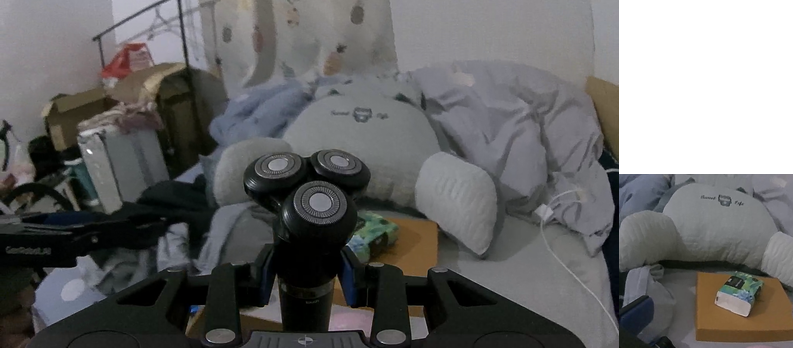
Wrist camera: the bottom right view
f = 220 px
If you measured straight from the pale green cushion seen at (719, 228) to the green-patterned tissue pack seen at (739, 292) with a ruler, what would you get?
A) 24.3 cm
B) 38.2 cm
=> A
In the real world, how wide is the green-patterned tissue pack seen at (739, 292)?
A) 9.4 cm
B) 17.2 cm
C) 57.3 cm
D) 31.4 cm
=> A
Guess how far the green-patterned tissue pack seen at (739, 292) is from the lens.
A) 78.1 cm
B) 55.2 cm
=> B
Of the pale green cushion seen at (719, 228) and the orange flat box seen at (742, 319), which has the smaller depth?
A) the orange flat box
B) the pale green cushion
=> A
